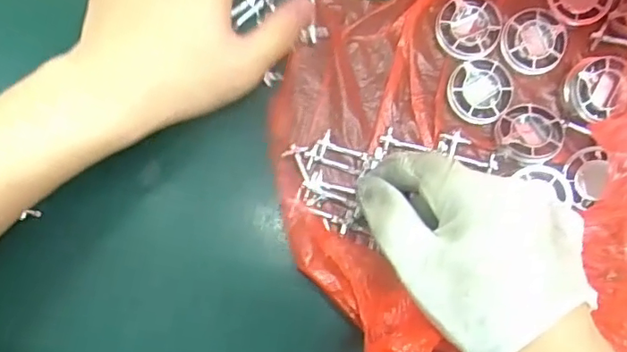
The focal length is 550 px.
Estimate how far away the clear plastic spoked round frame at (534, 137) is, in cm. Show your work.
Edges: (495, 133), (564, 133)
Physical size: about 4.0 cm
Apparent size = 564 - 495 = 69 px
Distance = focal length * physical size / apparent size = 550 * 4.0 / 69 = 31.9 cm
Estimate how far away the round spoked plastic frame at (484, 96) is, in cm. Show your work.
Edges: (446, 92), (513, 92)
Physical size: about 4.1 cm
Apparent size = 513 - 446 = 67 px
Distance = focal length * physical size / apparent size = 550 * 4.1 / 67 = 33.7 cm
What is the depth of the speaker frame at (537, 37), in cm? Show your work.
Edges: (499, 44), (567, 44)
Physical size: about 4.1 cm
Apparent size = 567 - 499 = 68 px
Distance = focal length * physical size / apparent size = 550 * 4.1 / 68 = 33.2 cm
